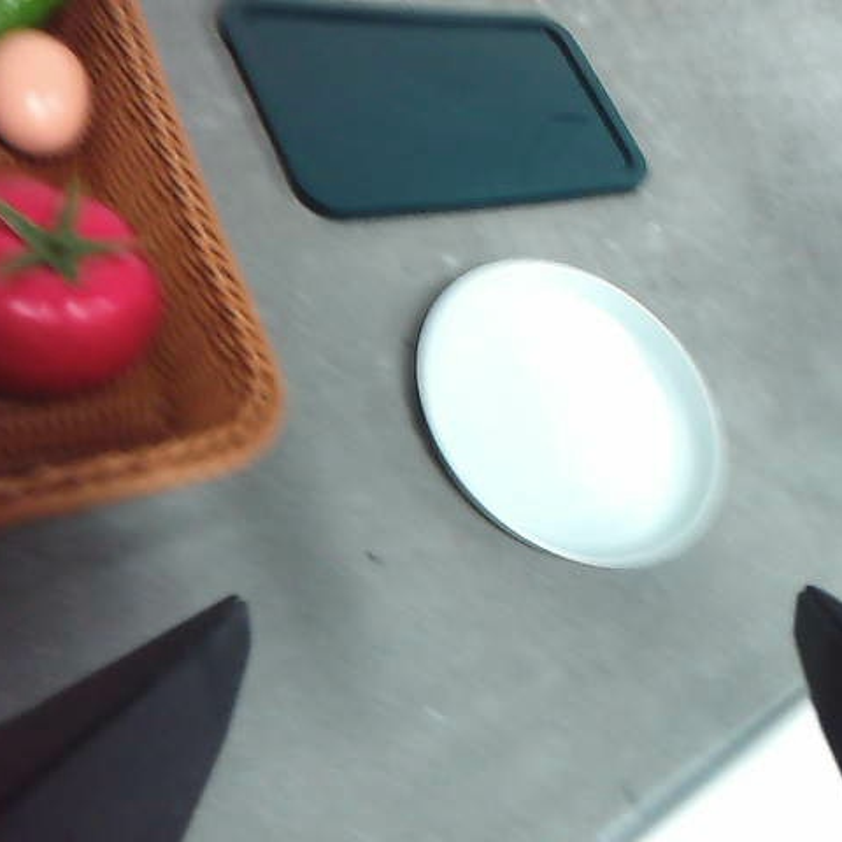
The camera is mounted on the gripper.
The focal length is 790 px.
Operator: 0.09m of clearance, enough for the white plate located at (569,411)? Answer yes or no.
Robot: no
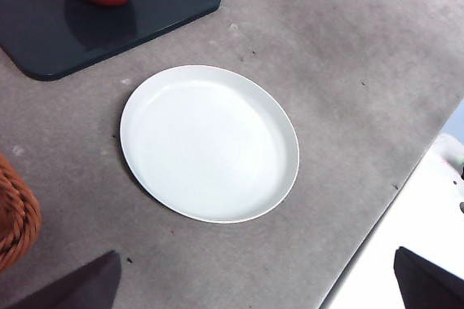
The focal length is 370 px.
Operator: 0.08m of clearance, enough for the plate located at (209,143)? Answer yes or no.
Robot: no
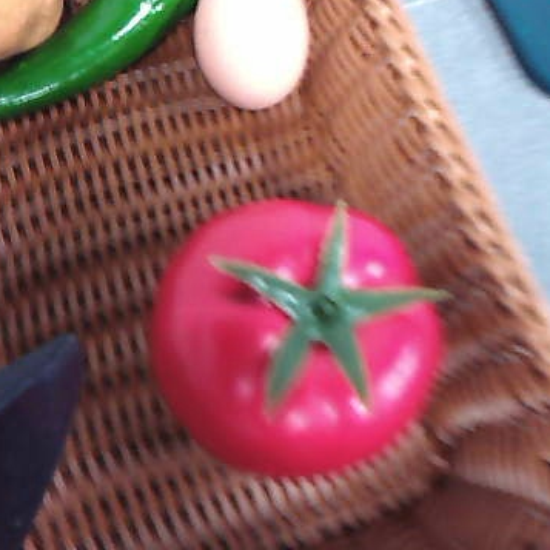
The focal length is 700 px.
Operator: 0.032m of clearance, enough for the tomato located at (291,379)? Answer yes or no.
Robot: no
